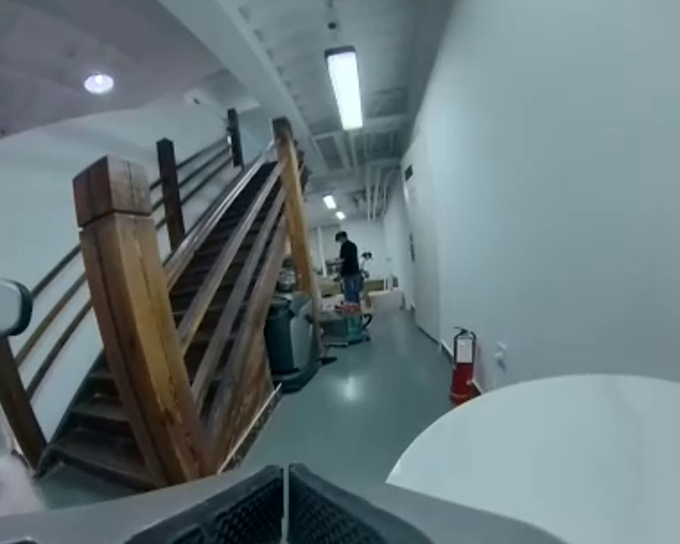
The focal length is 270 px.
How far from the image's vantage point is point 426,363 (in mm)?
2334

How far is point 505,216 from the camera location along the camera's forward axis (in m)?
1.25

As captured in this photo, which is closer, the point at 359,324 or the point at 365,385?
the point at 365,385

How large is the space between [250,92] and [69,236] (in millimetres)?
1877

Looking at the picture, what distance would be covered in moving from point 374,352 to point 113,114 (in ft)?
12.10

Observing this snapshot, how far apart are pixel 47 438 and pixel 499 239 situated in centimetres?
294.7

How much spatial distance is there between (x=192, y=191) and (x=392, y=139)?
273.9 cm

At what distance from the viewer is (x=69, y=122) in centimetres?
159.0

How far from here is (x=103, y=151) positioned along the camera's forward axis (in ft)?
6.46

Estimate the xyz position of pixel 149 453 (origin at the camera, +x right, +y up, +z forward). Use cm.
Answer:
(-57.1, -53.6, 57.1)

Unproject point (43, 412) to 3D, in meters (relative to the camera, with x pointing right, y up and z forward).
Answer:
(-1.901, -0.808, 0.952)

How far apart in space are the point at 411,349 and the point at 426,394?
3.148ft

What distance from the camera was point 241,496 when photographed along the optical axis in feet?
0.21

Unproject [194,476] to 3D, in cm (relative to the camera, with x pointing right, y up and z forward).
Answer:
(-44.0, -62.8, 60.5)

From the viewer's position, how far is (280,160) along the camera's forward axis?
2535 mm

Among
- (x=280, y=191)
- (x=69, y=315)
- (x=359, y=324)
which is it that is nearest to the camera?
(x=69, y=315)

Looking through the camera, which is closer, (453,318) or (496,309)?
(496,309)

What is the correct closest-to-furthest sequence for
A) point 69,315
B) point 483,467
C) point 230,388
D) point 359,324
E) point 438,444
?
1. point 483,467
2. point 438,444
3. point 230,388
4. point 69,315
5. point 359,324

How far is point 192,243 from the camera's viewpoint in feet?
3.13

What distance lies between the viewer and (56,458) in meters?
0.86

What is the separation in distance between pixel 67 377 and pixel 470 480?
2.31 m

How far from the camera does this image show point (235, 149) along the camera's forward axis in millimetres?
4687
